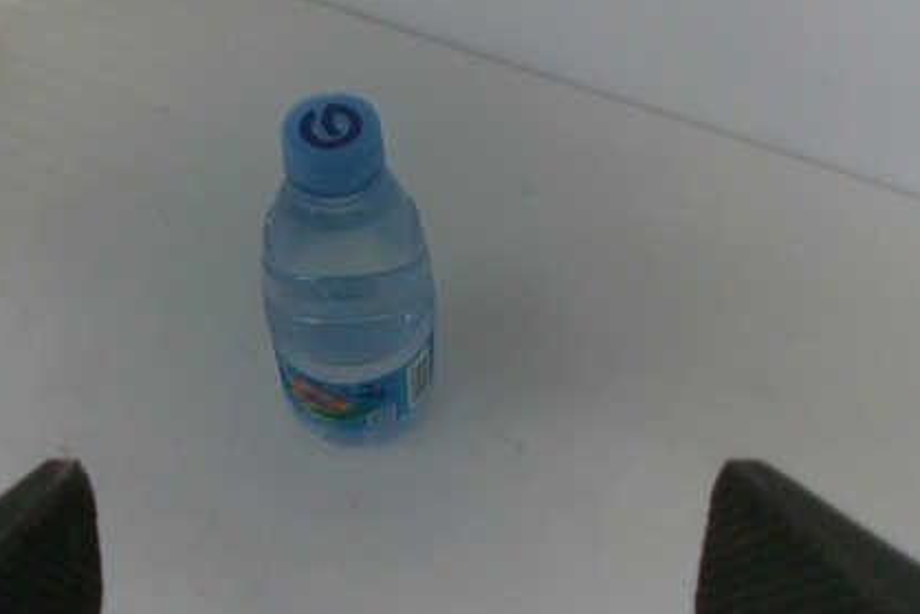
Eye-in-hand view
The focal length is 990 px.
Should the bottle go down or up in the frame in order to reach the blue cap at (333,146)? up
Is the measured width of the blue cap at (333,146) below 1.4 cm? no
